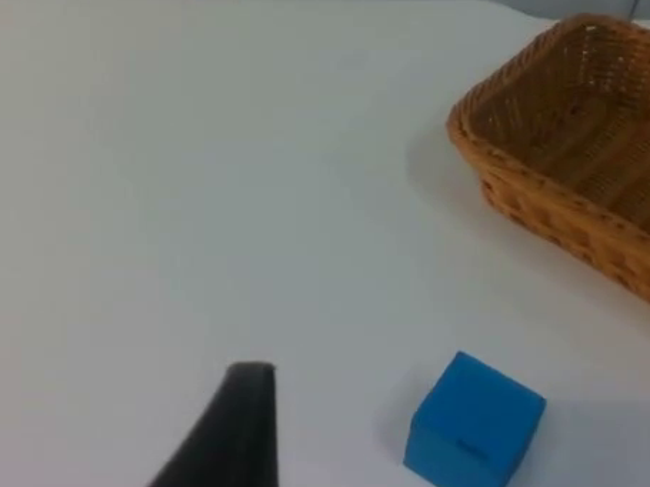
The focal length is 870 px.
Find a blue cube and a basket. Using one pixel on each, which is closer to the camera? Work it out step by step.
Blue cube: pixel (473, 426), depth ≈ 42.3 cm
Basket: pixel (553, 216), depth ≈ 53.9 cm
Depths: 42.3 < 53.9
Answer: blue cube
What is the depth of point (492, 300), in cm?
53.6
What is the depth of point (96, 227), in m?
0.573
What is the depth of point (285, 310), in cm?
52.8
